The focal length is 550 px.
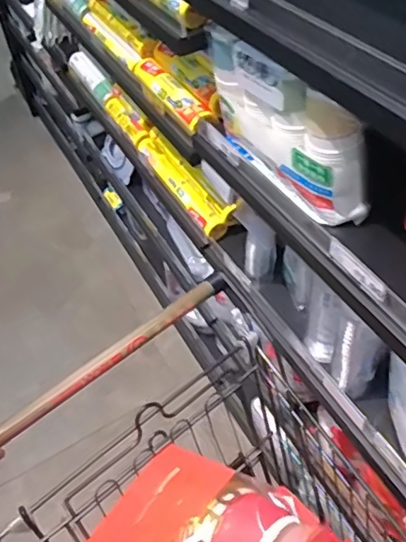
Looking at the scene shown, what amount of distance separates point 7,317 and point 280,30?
4.674 ft

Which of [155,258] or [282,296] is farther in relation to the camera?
[155,258]

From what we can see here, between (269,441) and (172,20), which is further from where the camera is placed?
(269,441)

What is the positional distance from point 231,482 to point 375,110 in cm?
47.2

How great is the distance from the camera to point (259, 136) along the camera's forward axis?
0.779m

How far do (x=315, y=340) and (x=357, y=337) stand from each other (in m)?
0.156

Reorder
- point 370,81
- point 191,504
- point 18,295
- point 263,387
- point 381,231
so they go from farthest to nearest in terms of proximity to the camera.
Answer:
point 18,295 > point 263,387 > point 381,231 > point 191,504 > point 370,81

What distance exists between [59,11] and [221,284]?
3.485 feet

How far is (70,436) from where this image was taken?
1602 mm

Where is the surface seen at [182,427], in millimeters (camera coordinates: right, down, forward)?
(-30, 211, 800)

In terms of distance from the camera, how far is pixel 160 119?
3.472 ft

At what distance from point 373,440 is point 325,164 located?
1.420 ft

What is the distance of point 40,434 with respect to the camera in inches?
62.56

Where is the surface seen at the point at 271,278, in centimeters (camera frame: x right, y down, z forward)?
(13.2, 1.0, 107.9)

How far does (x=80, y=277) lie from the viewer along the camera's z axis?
2.145 m

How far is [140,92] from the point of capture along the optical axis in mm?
1077

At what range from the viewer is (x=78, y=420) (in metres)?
1.623

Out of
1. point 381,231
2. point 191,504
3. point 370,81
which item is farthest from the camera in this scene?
point 381,231

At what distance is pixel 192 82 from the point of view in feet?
3.143

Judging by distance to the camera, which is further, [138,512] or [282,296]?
[282,296]

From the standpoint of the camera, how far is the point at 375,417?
0.894m

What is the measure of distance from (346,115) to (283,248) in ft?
1.336

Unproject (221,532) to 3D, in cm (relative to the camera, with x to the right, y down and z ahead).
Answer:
(1.8, 27.3, 63.4)
